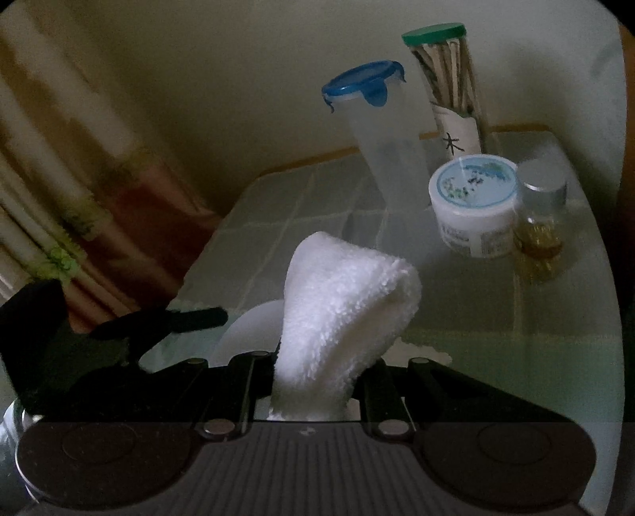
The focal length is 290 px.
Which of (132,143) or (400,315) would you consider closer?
(400,315)

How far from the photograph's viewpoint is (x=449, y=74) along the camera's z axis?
0.689ft

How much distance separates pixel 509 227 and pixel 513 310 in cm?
6.7

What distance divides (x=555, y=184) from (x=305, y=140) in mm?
453

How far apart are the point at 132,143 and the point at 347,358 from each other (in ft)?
1.841

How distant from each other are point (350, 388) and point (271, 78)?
0.510 m

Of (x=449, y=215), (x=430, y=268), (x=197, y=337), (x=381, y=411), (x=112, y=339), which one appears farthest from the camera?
(x=197, y=337)

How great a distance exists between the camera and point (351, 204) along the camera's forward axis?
15.02 inches

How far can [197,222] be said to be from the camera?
0.598 metres

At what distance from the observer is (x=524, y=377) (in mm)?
156

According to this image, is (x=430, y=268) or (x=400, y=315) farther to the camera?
(x=430, y=268)

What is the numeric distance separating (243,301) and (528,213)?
31.1cm

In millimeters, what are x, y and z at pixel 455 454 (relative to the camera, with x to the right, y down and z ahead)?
(28, 35, 43)

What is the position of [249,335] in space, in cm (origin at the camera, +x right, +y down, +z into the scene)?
(-4.6, 5.0, 21.9)

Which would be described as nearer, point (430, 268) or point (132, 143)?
point (430, 268)

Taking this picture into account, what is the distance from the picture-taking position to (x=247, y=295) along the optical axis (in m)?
0.358

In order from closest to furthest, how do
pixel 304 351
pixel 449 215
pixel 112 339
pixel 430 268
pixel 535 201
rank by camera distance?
pixel 304 351
pixel 535 201
pixel 112 339
pixel 449 215
pixel 430 268

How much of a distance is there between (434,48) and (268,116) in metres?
0.370

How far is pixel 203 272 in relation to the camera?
0.449 metres

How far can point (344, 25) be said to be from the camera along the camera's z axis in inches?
12.50

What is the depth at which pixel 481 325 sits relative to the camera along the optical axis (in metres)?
0.199

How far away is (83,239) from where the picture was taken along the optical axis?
1.388 feet

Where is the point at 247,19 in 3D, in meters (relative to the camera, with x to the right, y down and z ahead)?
(-0.100, -0.406, 0.344)
